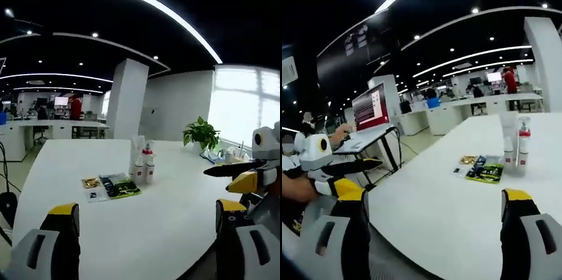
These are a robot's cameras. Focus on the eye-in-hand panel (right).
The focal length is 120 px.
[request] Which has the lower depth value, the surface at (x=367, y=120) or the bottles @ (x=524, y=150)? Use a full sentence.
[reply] Of the surface at (x=367, y=120) and the bottles @ (x=524, y=150), the lower depth value goes to the bottles @ (x=524, y=150).
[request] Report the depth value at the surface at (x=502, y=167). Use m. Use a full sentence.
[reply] The camera sees the surface at (x=502, y=167) at a depth of 0.340m.
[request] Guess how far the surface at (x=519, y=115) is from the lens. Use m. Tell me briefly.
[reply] The surface at (x=519, y=115) sits 0.787m from the camera.
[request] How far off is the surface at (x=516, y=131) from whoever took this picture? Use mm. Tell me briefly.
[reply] The surface at (x=516, y=131) is at a depth of 273mm.
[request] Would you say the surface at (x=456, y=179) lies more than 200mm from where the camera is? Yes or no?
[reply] Yes
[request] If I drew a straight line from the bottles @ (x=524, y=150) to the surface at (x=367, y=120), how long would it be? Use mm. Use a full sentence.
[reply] The actual distance between the bottles @ (x=524, y=150) and the surface at (x=367, y=120) is close to 769mm.
